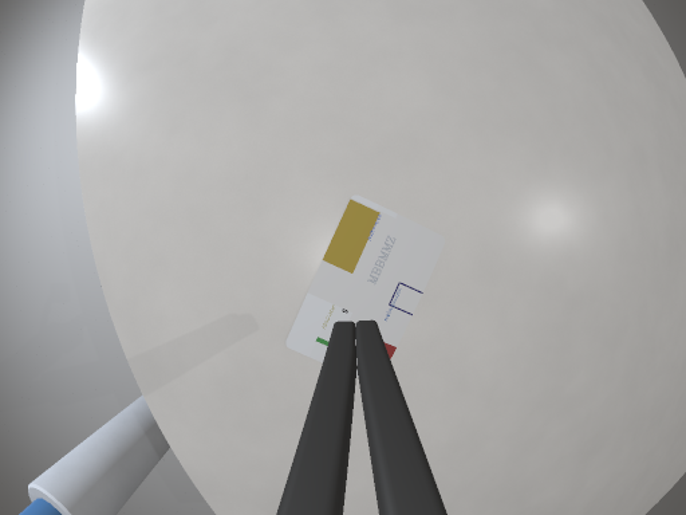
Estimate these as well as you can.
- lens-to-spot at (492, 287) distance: 0.16 meters
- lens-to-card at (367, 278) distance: 0.16 meters
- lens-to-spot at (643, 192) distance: 0.16 meters
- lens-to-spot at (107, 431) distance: 0.27 meters
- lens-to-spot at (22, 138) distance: 0.81 meters
